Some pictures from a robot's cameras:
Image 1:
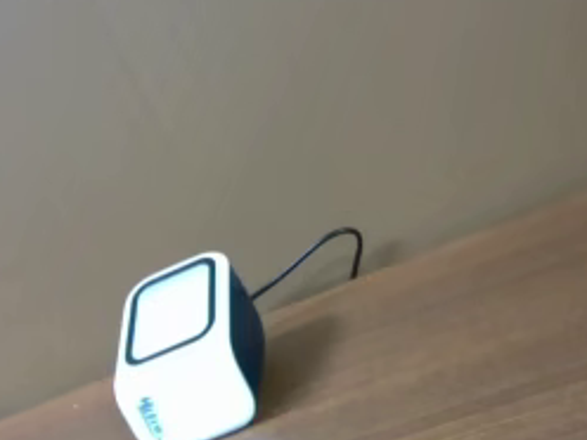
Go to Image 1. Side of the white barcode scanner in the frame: left.
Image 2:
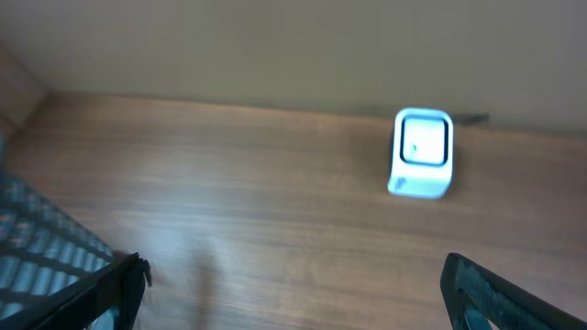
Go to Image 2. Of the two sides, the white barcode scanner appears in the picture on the right.
